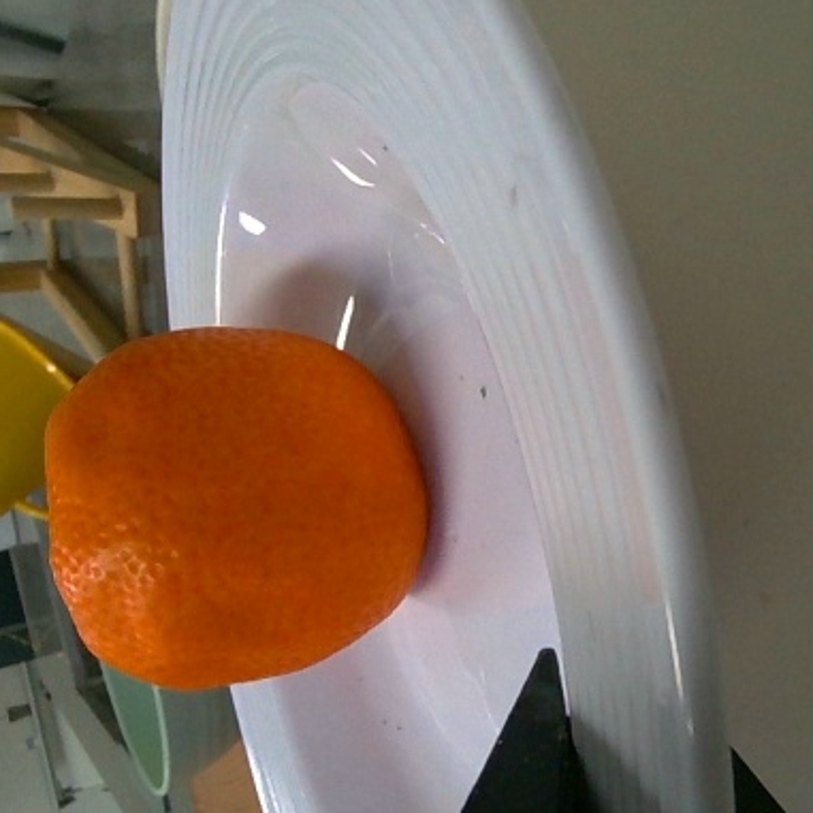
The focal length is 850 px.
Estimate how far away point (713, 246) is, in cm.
10.9
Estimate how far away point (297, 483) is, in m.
0.14
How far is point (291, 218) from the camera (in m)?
0.17
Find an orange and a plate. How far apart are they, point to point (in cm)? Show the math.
Orange: at (240, 493), depth ≈ 13.9 cm
Plate: at (383, 188), depth ≈ 14.3 cm
Gap in the image plane ≈ 5.6 cm
Depth gap = 14.3 - 13.9 = 0.4 cm
Total distance = √(gap in the image plane² + depth gap²) = √(5.6² + 0.4²) = 5.6 cm
